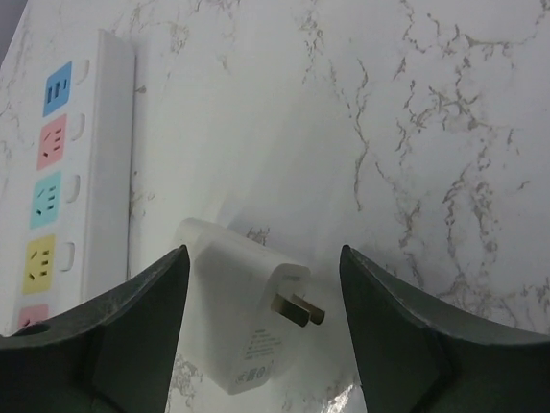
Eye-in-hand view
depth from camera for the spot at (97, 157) 22.4 centimeters
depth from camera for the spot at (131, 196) 24.1 centimeters
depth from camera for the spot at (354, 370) 14.4 centimeters
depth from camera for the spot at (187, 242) 16.3 centimeters
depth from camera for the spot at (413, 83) 15.5 centimeters
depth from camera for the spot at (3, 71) 41.9 centimeters
